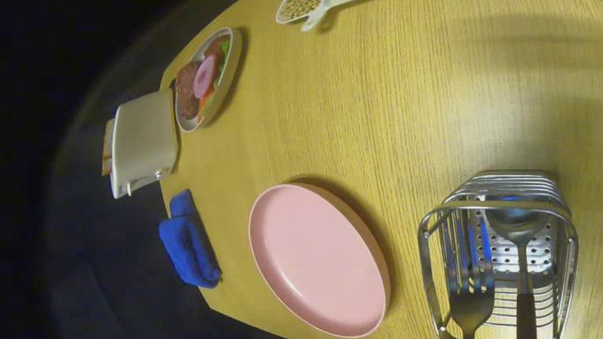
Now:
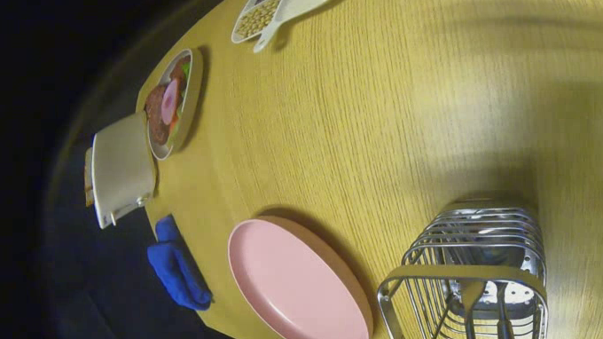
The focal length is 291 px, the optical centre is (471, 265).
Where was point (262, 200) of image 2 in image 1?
[291, 170]
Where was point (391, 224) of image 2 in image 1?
[419, 194]
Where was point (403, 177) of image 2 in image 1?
[435, 148]
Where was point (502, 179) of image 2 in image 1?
[528, 161]
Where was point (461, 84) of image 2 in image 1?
[495, 71]
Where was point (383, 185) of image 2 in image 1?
[416, 157]
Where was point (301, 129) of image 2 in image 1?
[340, 103]
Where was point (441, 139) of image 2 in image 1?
[474, 117]
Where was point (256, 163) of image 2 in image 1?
[290, 135]
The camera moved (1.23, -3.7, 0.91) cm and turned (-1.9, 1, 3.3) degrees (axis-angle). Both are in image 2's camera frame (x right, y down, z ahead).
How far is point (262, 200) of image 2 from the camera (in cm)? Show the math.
In image 1: (291, 170)
Lens distortion: too large to triangulate
Estimated depth: about 24.1 cm
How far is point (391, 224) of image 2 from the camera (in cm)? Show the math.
In image 1: (419, 194)
Lens distortion: too large to triangulate
Estimated depth: about 23.0 cm
